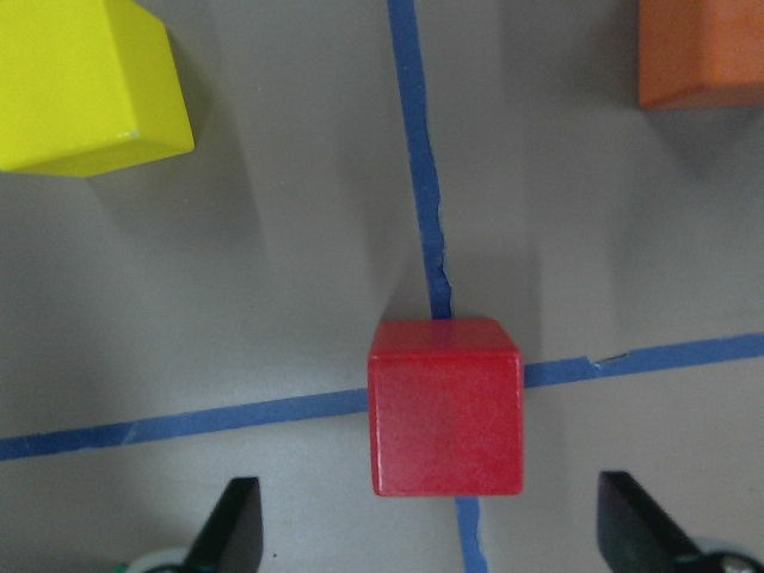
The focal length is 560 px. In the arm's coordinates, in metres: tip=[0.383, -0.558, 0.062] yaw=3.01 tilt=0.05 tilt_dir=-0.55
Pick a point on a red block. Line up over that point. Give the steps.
Red block: at (445, 406)
Where the gripper would land: (424, 461)
Offset right in the picture ≈ 0.007 m
Offset up in the picture ≈ 0.018 m
Picture right, in the arm's axes = (cos(yaw), sin(yaw)) = (cos(3.01), sin(3.01)) = (-0.991, 0.131)
Picture up, in the arm's axes = (-sin(yaw), cos(yaw)) = (-0.131, -0.991)
Move = offset right × picture right + offset up × picture up = 0.007 × (-0.991, 0.131) + 0.018 × (-0.131, -0.991) = (-0.009, -0.017) m
Target = tip + move = (0.383, -0.558) + (-0.009, -0.017) = (0.374, -0.575) m
Length of the move = √((-0.009)² + (-0.017)²) = 0.019 m
Already lined up (within 0.02 m)? 0.019 < 0.02, so yes
